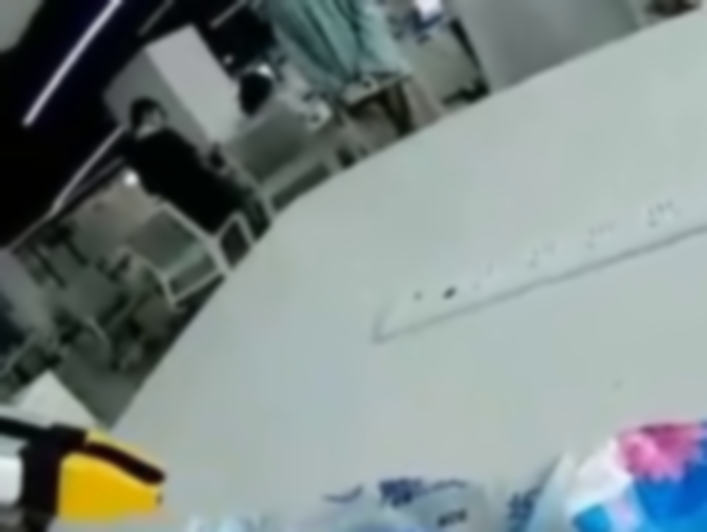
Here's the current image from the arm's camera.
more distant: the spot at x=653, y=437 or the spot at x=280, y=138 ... the spot at x=280, y=138
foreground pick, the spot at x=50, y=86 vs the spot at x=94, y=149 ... the spot at x=50, y=86
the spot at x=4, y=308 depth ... 4.70 m
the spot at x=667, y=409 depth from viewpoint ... 0.20 m
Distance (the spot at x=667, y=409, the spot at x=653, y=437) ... 0.03 m
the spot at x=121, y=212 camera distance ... 5.04 m
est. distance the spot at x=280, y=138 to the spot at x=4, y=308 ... 3.51 m
